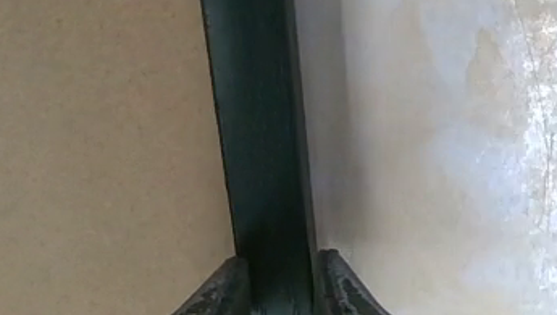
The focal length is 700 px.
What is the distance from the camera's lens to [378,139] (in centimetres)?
14.7

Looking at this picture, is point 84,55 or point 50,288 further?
point 50,288

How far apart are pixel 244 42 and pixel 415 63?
0.034m

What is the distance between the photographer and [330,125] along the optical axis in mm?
147

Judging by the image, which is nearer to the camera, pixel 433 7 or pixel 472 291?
pixel 433 7

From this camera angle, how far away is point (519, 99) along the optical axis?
14.0 cm

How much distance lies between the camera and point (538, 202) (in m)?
0.147

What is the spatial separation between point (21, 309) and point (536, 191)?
0.400 ft

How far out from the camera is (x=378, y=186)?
0.151 metres

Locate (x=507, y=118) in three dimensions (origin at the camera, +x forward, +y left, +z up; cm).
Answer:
(14.1, -4.7, 0.8)

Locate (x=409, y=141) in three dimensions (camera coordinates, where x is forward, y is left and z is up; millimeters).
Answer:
(146, -27, 3)

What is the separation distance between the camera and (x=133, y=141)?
0.490ft

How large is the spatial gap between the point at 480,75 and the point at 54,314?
4.41 inches

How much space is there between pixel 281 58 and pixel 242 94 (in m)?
0.011

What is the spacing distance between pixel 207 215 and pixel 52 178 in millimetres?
36

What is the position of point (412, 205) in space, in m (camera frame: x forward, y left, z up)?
(0.151, -0.029, -0.011)

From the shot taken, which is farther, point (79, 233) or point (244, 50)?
point (79, 233)

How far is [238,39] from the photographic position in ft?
0.446

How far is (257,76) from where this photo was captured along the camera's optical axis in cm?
13.8

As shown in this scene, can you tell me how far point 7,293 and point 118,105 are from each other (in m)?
0.057

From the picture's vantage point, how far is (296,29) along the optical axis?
139 millimetres
